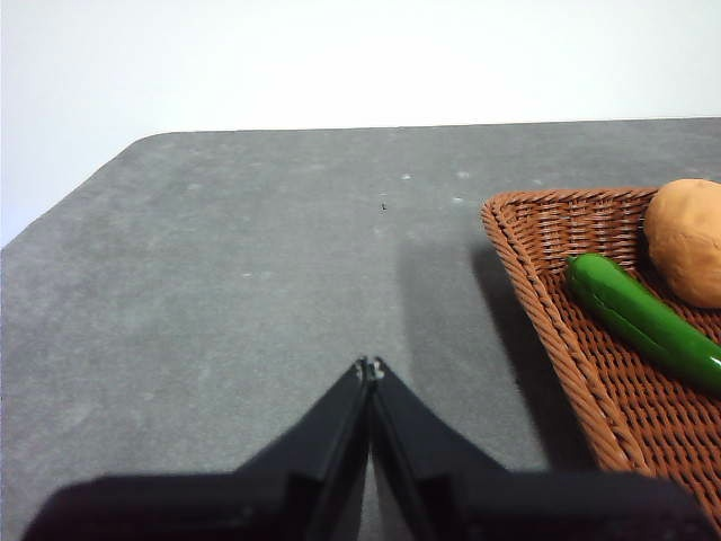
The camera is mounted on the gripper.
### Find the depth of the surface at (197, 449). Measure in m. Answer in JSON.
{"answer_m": 0.265}

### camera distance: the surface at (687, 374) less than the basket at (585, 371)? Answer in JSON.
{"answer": false}

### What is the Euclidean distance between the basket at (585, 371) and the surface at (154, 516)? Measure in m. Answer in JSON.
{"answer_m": 0.201}

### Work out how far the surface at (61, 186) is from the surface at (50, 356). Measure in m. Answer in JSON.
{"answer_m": 0.535}

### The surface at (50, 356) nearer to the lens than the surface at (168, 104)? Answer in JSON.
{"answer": true}

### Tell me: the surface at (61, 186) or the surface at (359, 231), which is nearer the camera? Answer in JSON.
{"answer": "surface at (359, 231)"}

